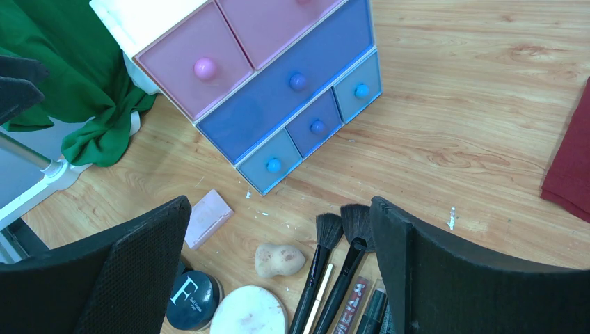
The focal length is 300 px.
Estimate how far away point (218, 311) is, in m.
0.33
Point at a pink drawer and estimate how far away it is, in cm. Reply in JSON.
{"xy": [195, 62], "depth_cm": 24.8}
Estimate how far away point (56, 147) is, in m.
0.57
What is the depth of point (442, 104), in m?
0.39
